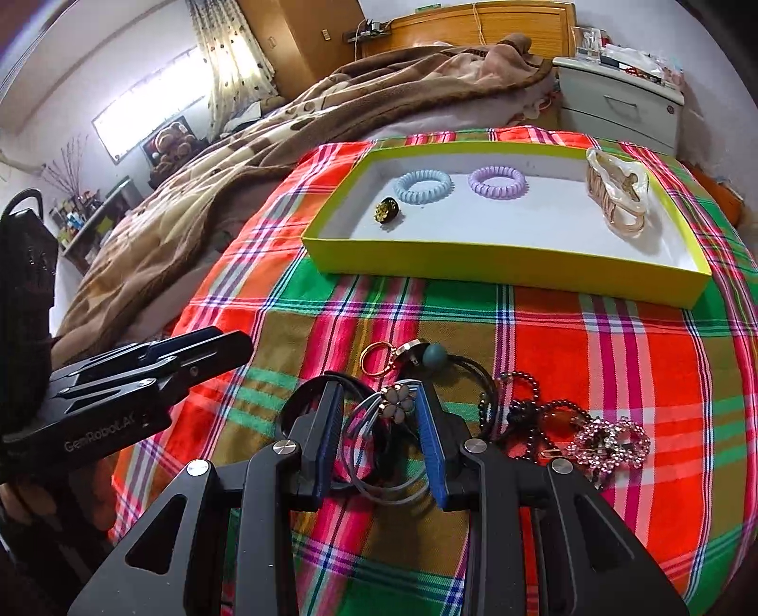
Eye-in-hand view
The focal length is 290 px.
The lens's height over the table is 5.3 in.
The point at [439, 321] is 0.0 in above the table.
